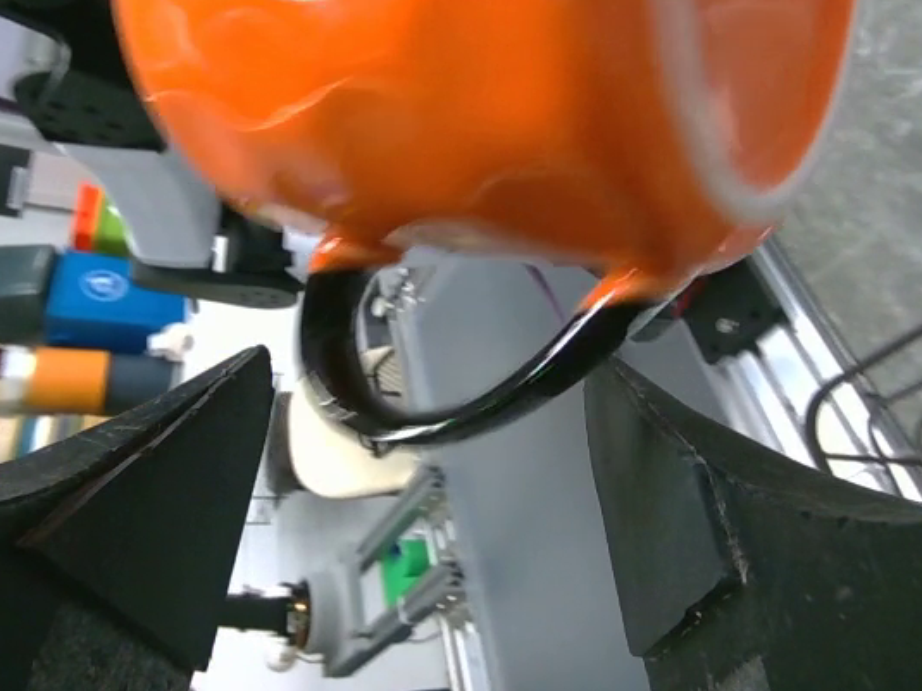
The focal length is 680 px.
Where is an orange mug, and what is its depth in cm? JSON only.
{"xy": [564, 64], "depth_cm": 6.2}
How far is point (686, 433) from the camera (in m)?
0.093
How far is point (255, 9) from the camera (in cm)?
7.9
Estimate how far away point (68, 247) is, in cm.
241.7
